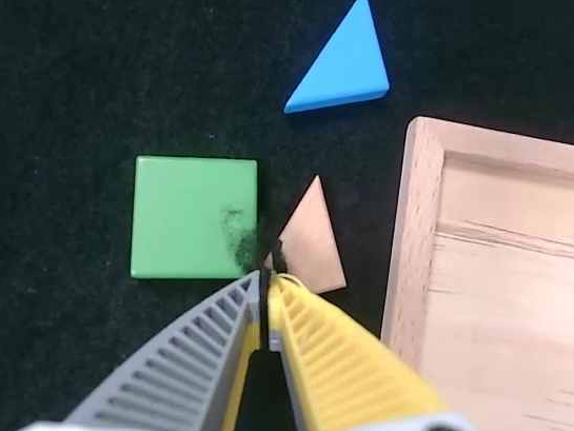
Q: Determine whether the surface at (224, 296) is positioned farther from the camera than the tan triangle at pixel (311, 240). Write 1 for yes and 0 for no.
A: 0
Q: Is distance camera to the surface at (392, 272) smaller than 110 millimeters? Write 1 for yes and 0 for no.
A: 0
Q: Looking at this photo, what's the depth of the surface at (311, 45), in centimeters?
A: approx. 15.6 centimeters
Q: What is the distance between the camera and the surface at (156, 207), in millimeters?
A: approx. 136 millimeters
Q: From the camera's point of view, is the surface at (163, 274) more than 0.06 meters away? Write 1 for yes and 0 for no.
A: 1
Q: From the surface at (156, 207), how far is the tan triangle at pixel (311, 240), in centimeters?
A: approx. 4.5 centimeters
